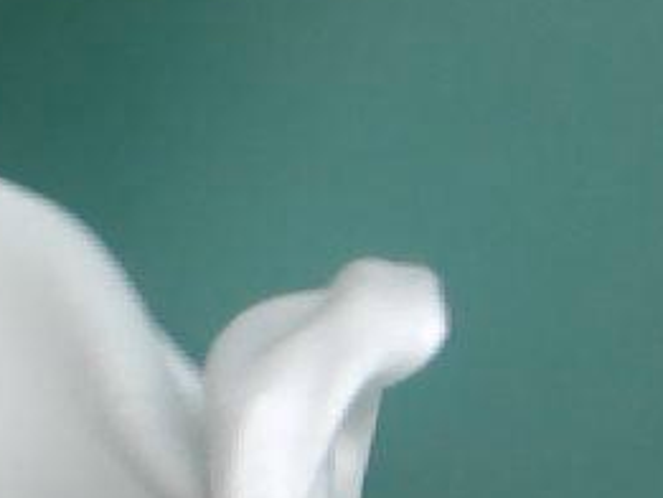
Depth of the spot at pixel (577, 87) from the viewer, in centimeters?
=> 32.9 centimeters.
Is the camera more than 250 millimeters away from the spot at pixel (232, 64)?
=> Yes.
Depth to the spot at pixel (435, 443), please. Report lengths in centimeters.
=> 29.7 centimeters.
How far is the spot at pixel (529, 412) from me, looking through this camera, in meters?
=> 0.301 meters.
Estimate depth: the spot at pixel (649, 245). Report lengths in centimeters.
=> 31.7 centimeters.
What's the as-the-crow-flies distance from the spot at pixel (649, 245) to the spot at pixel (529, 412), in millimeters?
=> 53 millimeters.
